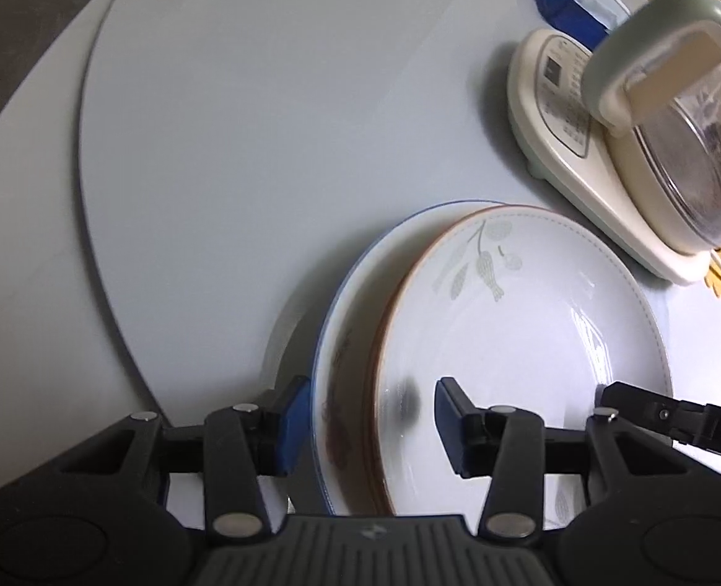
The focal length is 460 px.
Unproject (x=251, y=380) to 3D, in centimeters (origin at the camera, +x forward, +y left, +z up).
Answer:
(19.1, 4.6, -3.7)

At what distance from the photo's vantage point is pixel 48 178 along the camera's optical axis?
196mm

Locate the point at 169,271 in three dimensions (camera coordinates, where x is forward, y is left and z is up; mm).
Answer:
(191, 83, 9)

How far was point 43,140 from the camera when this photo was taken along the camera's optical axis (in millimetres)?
199

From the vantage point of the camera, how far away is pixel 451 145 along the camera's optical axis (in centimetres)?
27.2

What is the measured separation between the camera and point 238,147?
220mm

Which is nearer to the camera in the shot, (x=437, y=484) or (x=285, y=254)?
(x=437, y=484)

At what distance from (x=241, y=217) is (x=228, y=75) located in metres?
0.089

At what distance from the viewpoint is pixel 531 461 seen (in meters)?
0.081

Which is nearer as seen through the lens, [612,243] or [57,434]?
[57,434]

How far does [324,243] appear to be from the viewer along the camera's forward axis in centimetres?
22.2

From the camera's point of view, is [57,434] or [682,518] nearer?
[682,518]

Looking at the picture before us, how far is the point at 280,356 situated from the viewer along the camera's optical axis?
0.199 meters

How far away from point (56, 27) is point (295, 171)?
133.9cm

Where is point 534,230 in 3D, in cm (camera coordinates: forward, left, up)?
(20.5, -8.1, 2.9)

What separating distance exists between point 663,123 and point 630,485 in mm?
259

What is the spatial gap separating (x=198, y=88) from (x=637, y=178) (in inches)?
10.82

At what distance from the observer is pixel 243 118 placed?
0.226 meters

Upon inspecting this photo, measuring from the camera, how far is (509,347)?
0.203 m

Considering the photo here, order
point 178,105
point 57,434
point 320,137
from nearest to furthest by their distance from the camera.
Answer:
point 57,434 < point 178,105 < point 320,137

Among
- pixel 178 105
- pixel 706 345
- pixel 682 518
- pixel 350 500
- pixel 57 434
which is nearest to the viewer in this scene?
pixel 682 518

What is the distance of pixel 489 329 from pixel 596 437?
0.113 metres

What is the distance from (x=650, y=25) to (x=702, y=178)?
0.103 metres
